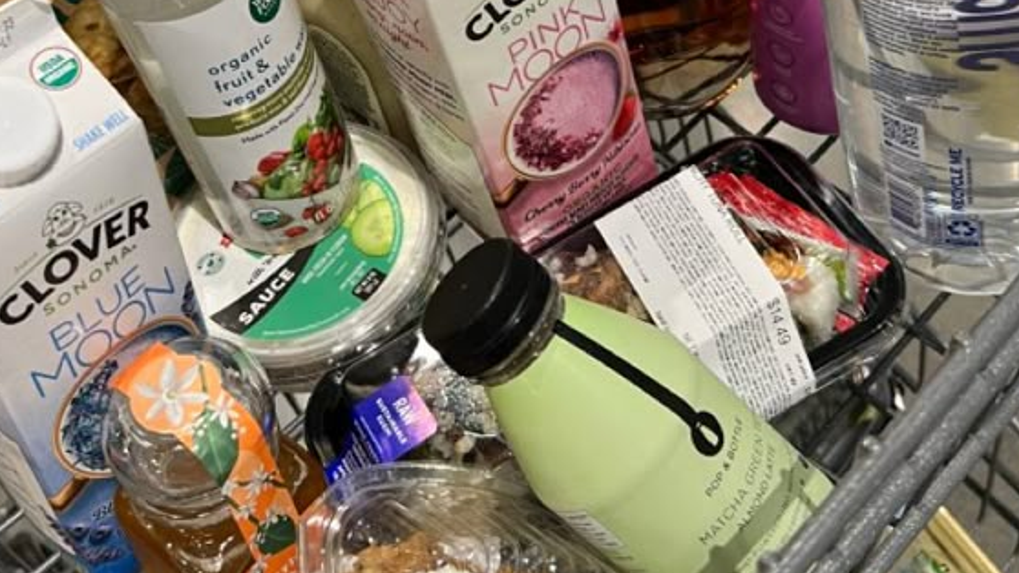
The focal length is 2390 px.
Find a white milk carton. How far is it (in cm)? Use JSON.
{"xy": [19, 250], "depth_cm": 88.1}
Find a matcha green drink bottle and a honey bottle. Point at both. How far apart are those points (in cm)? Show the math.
Matcha green drink bottle: pixel (625, 431), depth ≈ 87.4 cm
Honey bottle: pixel (210, 493), depth ≈ 93.4 cm
Difference across the image ≈ 16.2 cm
Depth difference = 93.4 - 87.4 = 6.0 cm
Straight-line distance = sqrt(difference across the image^2 + depth difference^2) = sqrt(16.2^2 + 6.0^2) = 17.3 cm
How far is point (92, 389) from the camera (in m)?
0.942
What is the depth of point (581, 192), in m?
1.030
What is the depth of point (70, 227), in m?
0.896
